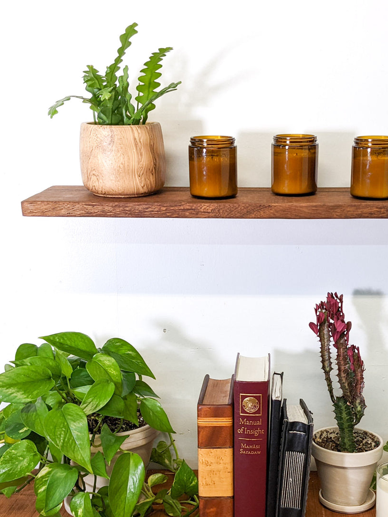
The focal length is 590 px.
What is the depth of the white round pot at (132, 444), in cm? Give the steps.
Opposite edges: (65, 498), (158, 434)
Real span ≈ 19.9 cm
Span in pixels = √((158 − 65)² + (498 − 434)²) = 113 px
Depth = focal length × real span ÷ span in pixels = 590 × 19.9 ÷ 113 = 103.9 cm
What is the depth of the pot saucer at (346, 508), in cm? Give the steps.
Opposite edges: (319, 500), (375, 502)
Real span ≈ 10.0 cm
Span in pixels = √((375 − 319)² + (502 − 500)²) = 56 px
Depth = focal length × real span ÷ span in pixels = 590 × 10.0 ÷ 56 = 105.4 cm
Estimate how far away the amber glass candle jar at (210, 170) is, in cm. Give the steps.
Opposite edges: (212, 135), (212, 198)
Real span ≈ 10.4 cm
Span in pixels = 198 − 135 = 63 px
Depth = focal length × real span ÷ span in pixels = 590 × 10.4 ÷ 63 = 97.4 cm
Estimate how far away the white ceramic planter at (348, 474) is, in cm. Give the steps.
Opposite edges: (336, 426), (336, 511)
Real span ≈ 15.1 cm
Span in pixels = 511 − 426 = 85 px
Depth = focal length × real span ÷ span in pixels = 590 × 15.1 ÷ 85 = 104.8 cm
